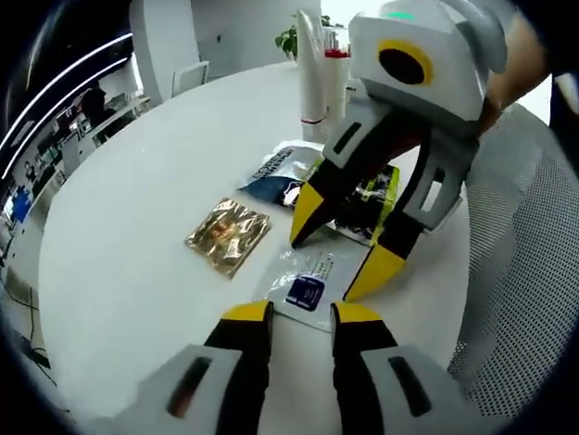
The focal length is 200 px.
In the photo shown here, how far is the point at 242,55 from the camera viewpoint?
2.125m

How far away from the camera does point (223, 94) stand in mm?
545

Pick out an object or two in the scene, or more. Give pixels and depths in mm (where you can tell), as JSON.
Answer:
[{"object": "dark blue label", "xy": [306, 284], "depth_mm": 136}, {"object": "tall white bottle", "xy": [312, 68], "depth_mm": 175}, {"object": "grey mesh chair", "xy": [525, 272]}, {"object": "white round table", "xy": [131, 262], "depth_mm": 155}, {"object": "gold foil sachet", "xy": [229, 236], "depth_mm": 169}]

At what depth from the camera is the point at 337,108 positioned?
0.809ft

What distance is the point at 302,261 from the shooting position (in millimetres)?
148

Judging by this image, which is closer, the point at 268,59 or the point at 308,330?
the point at 308,330

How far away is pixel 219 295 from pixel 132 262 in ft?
0.381

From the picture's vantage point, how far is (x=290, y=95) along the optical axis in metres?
0.442

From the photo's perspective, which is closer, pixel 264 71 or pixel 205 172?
pixel 205 172

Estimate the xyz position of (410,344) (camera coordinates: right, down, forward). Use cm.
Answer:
(8.5, 9.0, 9.6)

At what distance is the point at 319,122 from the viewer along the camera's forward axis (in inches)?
9.31

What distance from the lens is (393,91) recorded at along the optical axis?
0.082m

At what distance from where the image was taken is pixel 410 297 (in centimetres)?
11.9

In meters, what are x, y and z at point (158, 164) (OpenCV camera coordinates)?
(-0.226, -0.090, 0.275)

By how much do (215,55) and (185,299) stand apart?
367.1cm

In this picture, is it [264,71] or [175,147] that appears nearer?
[175,147]

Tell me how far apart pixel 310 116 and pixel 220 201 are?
15.3 cm

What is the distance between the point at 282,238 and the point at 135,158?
0.397 meters
